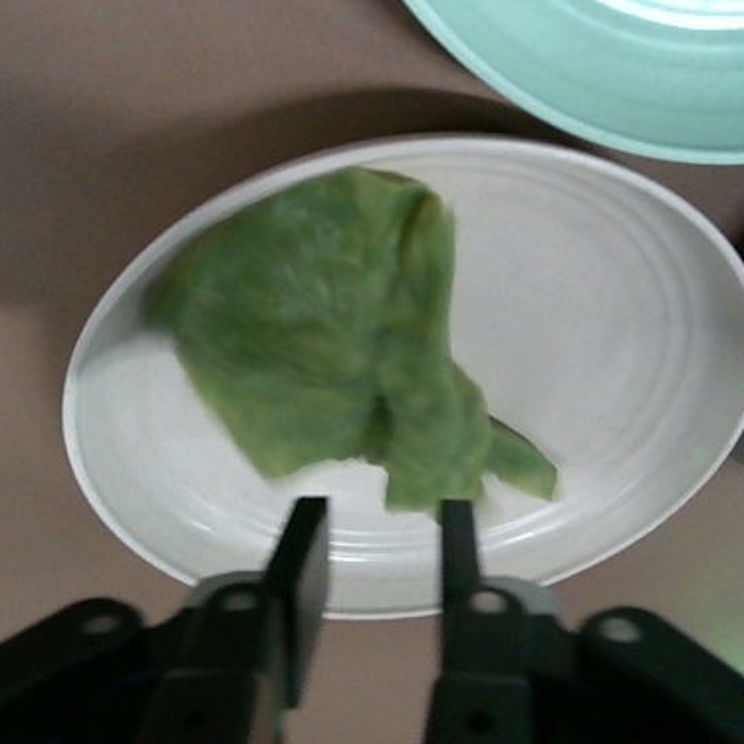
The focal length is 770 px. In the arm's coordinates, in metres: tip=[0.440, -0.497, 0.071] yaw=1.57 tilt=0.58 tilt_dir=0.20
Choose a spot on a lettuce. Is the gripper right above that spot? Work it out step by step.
Lettuce: pixel (342, 328)
Where the gripper would land: (363, 387)
Gap right in the picture ≈ -0.004 m
Gap up in the picture ≈ 0.019 m
Picture right, in the arm's axes = (cos(yaw), sin(yaw)) = (cos(1.57), sin(1.57)) = (0.001, 1.000)
Picture up, in the arm's axes = (-sin(yaw), cos(yaw)) = (-1.000, 0.001)
Move = gap right × picture right + gap up × picture up = -0.004 × (0.001, 1.000) + 0.019 × (-1.000, 0.001) = (-0.019, -0.004) m
New position = tip + move = (0.440, -0.497) + (-0.019, -0.004) = (0.421, -0.501) m
Length of the move = √((-0.019)² + (-0.004)²) = 0.019 m
Lined up (within 0.02 m)? 0.019 < 0.02, so yes
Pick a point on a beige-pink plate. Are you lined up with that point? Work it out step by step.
Beige-pink plate: pixel (623, 308)
Where the gripper would land: (363, 387)
Gap right in the picture ≈ 0.076 m
Gap up in the picture ≈ 0.005 m
Picture right, in the arm's axes = (cos(yaw), sin(yaw)) = (cos(1.57), sin(1.57)) = (0.001, 1.000)
Picture up, in the arm's axes = (-sin(yaw), cos(yaw)) = (-1.000, 0.001)
Move = gap right × picture right + gap up × picture up = 0.076 × (0.001, 1.000) + 0.005 × (-1.000, 0.001) = (-0.005, 0.076) m
New position = tip + move = (0.440, -0.497) + (-0.005, 0.076) = (0.435, -0.421) m
Length of the move = √((-0.005)² + 0.076²) = 0.076 m
Lined up (within 0.02 m)? 0.076 ≥ 0.02, so no
